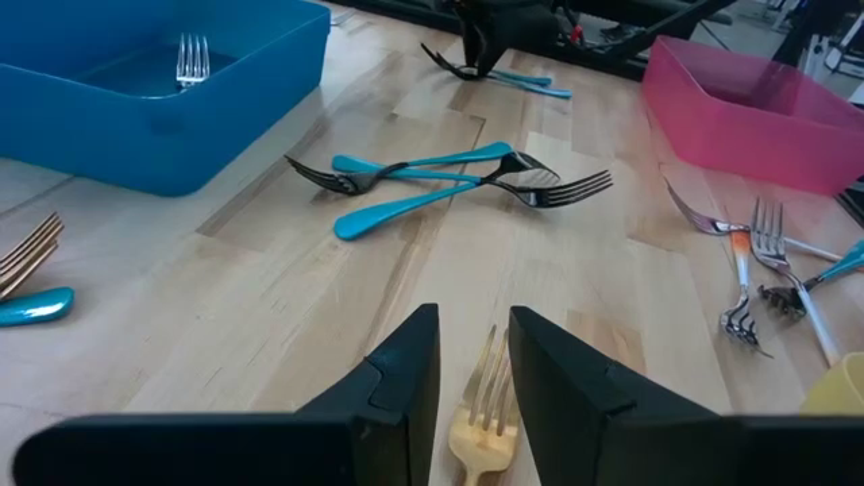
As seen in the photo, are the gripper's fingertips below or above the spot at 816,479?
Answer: The gripper's fingertips appear above the spot at 816,479 in the photo.
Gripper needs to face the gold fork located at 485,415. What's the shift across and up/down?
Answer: Lining the jaws up with the gold fork located at 485,415 requires a translation of 11 millimetres right and 80 millimetres down.
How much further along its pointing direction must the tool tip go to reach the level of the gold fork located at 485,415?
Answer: The gold fork located at 485,415 lies ahead of the gripper tips, along the gripper axis, by 59 millimetres.
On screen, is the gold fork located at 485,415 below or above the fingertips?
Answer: The gold fork located at 485,415 appears below the fingertips in the picture.
